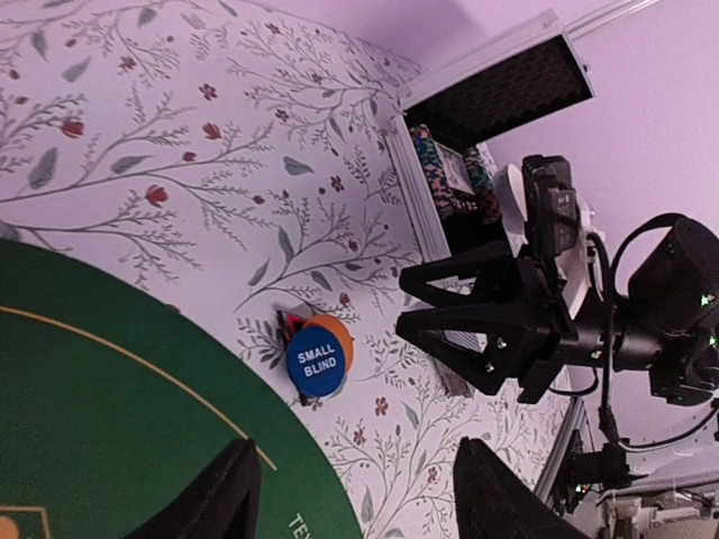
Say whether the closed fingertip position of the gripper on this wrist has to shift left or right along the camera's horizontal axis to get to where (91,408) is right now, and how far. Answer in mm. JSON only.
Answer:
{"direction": "left", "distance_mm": 135}

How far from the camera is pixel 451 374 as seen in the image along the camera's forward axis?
1.153ft

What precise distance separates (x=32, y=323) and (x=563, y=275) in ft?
0.971

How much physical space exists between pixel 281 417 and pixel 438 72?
1.205 ft

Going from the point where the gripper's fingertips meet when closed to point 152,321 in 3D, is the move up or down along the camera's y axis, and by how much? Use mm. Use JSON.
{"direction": "up", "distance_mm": 20}

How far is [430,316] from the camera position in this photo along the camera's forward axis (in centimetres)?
21.2

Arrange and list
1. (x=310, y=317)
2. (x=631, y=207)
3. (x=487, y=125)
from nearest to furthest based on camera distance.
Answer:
(x=310, y=317) < (x=487, y=125) < (x=631, y=207)

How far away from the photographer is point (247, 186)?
273 mm

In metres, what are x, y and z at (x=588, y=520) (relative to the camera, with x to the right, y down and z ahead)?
(0.518, 0.572, 0.614)

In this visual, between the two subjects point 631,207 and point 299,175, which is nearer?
point 299,175

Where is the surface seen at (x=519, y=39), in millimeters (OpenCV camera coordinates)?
(159, -219, 306)

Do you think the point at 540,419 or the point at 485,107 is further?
the point at 540,419

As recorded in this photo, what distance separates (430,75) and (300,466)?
0.394 m

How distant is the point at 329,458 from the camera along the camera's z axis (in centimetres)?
24.9

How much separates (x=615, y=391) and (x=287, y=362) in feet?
2.623

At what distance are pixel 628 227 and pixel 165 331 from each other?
77.9 cm

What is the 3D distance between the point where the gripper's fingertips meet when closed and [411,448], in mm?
248

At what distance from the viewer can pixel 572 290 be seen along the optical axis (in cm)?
20.4

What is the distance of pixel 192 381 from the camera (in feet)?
0.655

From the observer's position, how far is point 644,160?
1.887 feet

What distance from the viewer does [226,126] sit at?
0.900 ft

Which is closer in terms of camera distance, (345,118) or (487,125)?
(345,118)

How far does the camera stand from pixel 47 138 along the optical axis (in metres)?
0.171

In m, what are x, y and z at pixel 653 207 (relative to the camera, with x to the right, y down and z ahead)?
(0.573, -0.110, 0.581)

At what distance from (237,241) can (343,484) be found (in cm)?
19.0

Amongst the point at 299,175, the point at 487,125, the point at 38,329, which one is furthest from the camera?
the point at 487,125

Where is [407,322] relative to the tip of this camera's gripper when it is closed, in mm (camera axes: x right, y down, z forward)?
(29, -18, 122)
